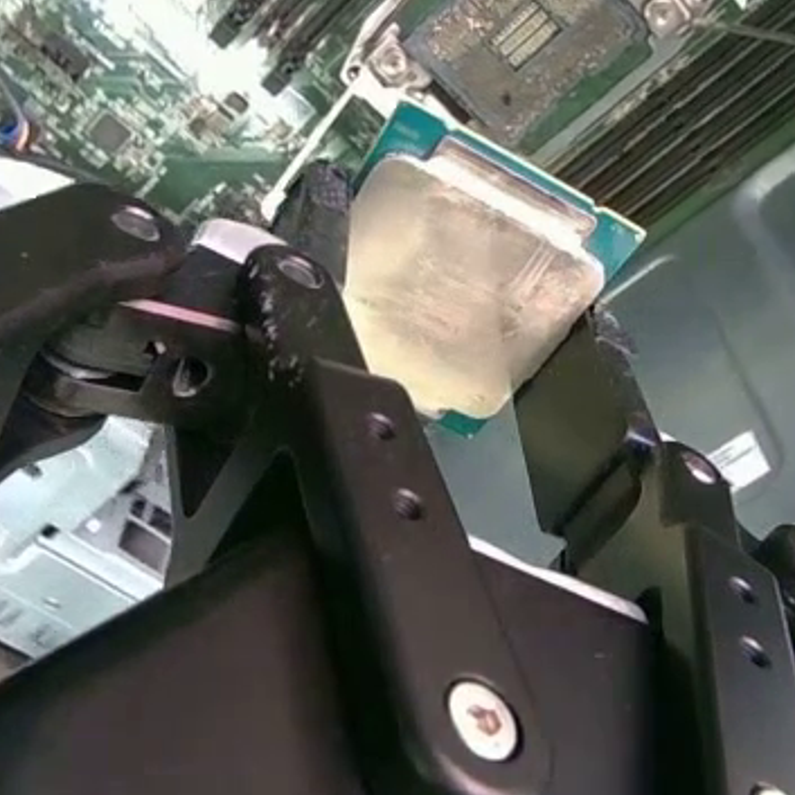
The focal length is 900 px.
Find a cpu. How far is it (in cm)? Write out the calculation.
Pixel: (465, 275)
Endpoints: (350, 215), (562, 338)
Apparent size = sqrt((562 - 350)**2 + (338 - 215)**2) = 245 px
True size ~ 4.1 cm
Distance = focal length * true size / apparent size = 900 * 4.1 / 245 = 15.1 cm
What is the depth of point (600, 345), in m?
0.142
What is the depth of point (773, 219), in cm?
29.0
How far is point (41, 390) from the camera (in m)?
0.098
